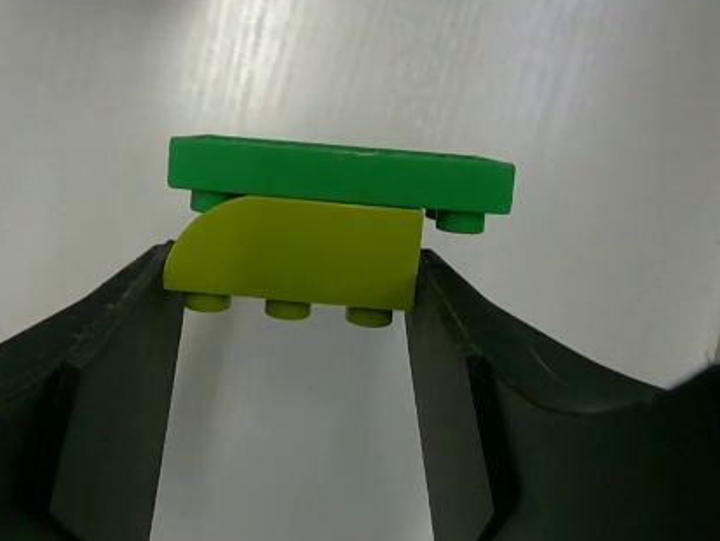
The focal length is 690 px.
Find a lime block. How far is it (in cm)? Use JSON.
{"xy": [297, 253], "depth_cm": 12.4}
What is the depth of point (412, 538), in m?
0.251
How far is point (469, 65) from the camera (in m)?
0.244
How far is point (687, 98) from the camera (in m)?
0.249
